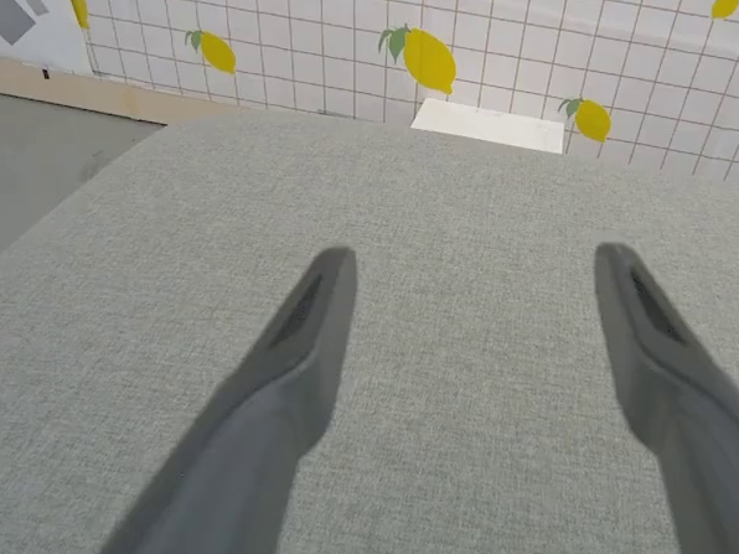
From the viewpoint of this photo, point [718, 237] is 33 centimeters away.
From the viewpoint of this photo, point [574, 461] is 22 centimeters away.
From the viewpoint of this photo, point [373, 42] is 90 centimeters away.
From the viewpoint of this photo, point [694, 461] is 8 centimeters away.
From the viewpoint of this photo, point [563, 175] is 38 centimeters away.
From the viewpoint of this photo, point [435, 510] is 21 centimeters away.
